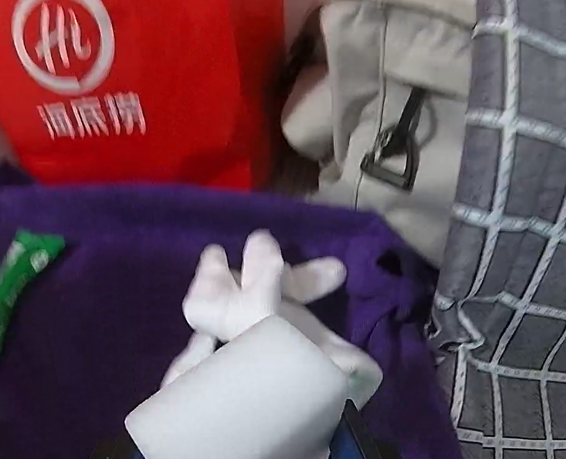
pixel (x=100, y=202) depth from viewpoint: 0.27 metres
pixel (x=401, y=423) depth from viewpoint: 0.15 metres
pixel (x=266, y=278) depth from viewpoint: 0.17 metres
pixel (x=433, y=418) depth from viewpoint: 0.15 metres
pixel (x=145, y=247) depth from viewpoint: 0.26 metres
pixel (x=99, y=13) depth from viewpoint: 0.18 metres
